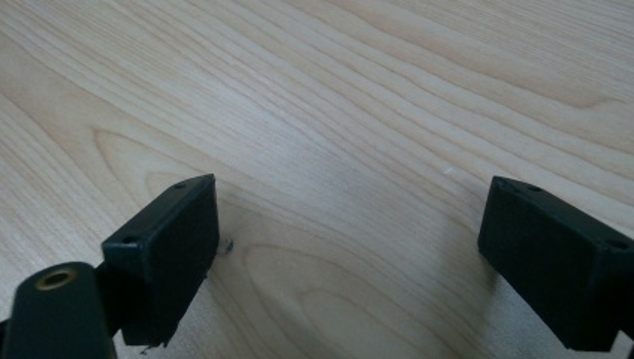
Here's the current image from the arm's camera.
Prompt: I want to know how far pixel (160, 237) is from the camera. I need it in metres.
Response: 0.061

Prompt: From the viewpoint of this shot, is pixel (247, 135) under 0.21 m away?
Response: Yes.

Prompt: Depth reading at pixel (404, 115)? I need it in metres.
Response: 0.123

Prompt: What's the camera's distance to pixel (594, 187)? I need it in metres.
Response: 0.108

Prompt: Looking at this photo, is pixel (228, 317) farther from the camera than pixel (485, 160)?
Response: No.

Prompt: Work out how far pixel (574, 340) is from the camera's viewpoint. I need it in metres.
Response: 0.061

